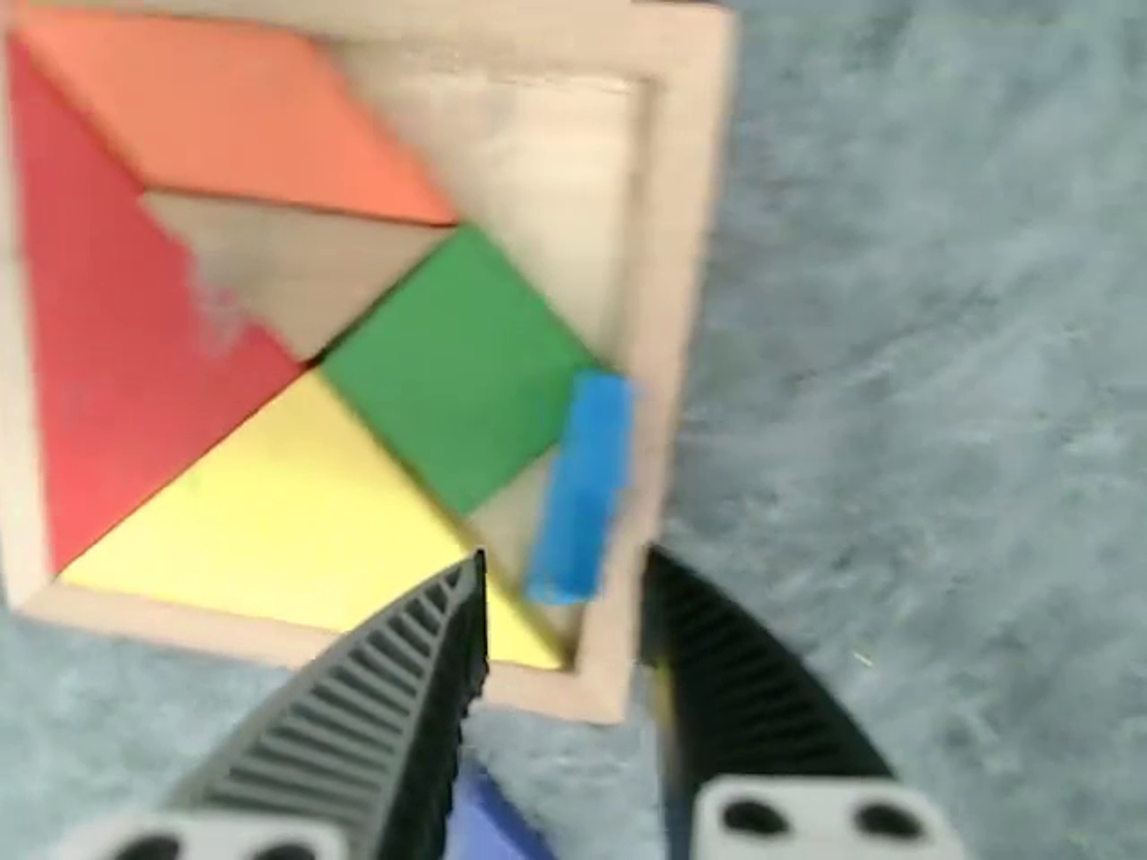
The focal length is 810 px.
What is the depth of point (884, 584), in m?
0.145
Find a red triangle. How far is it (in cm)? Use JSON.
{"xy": [99, 341], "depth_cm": 14.6}
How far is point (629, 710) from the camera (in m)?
0.165
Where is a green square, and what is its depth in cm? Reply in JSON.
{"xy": [456, 369], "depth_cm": 13.8}
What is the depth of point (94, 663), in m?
0.188
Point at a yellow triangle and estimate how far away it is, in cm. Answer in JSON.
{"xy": [285, 518], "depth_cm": 15.2}
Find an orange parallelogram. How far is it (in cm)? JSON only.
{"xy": [215, 108], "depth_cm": 12.7}
